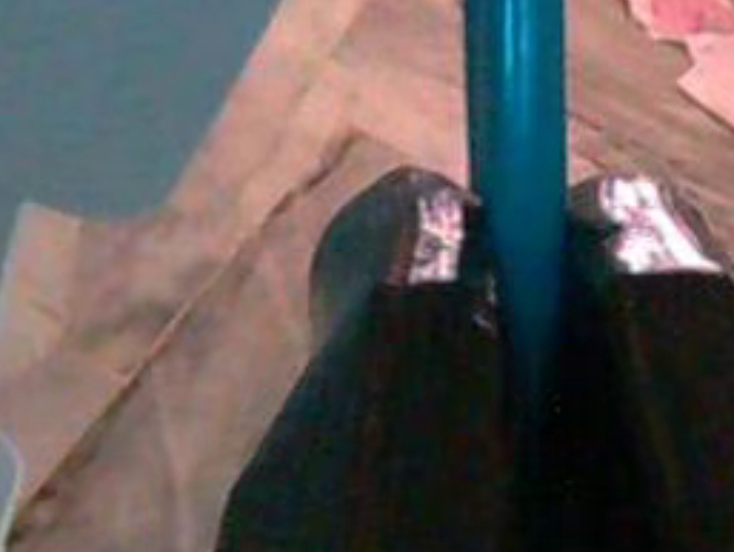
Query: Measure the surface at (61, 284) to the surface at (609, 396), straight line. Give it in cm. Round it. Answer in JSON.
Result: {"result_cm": 100}
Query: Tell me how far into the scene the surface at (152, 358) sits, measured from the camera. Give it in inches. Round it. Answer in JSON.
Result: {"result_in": 40}
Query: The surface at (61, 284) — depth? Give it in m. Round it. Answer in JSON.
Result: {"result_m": 1.03}
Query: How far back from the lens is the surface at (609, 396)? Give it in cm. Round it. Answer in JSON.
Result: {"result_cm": 7}
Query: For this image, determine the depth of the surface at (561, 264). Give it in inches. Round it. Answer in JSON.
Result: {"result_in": 3}
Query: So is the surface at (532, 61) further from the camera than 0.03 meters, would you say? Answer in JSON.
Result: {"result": true}
